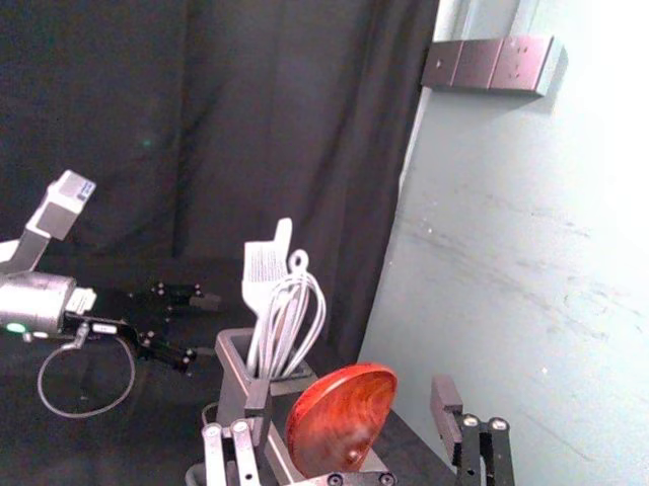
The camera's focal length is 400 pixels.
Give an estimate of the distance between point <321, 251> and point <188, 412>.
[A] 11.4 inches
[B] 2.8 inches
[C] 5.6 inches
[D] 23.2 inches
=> D
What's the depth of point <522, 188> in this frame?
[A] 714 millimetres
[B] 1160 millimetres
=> A
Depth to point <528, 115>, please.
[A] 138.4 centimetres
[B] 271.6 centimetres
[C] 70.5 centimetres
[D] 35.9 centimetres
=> C
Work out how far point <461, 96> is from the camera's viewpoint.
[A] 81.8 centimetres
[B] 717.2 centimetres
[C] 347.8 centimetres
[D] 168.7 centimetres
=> A
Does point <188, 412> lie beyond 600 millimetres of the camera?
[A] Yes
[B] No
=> B
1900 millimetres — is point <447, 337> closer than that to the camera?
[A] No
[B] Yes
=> B
